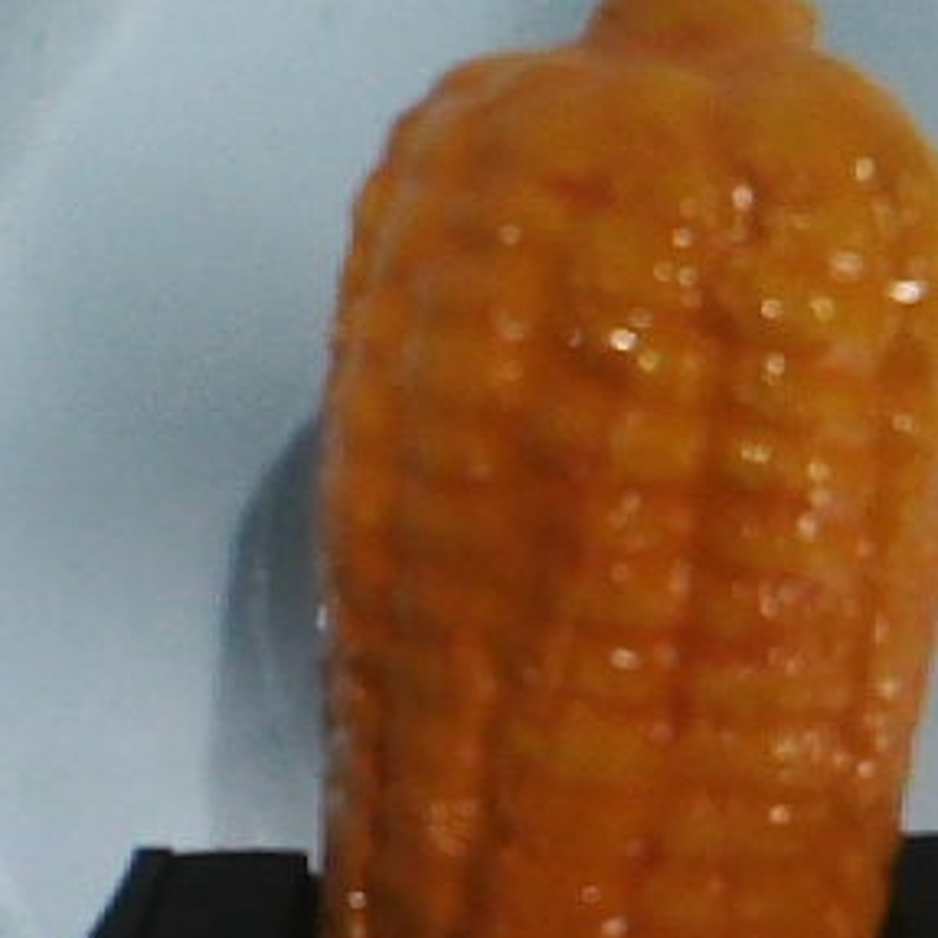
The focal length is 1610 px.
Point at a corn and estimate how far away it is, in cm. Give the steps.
Location: (645, 469)
Opposite edges: (331, 650), (926, 673)
Apparent span = √((926 - 331)² + (673 - 650)²) = 595 px
Actual span ≈ 3.7 cm
Depth = focal length × actual span / apparent span = 1610 × 3.7 / 595 = 10.0 cm
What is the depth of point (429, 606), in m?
0.096
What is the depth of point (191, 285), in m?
0.161
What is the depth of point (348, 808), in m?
0.100
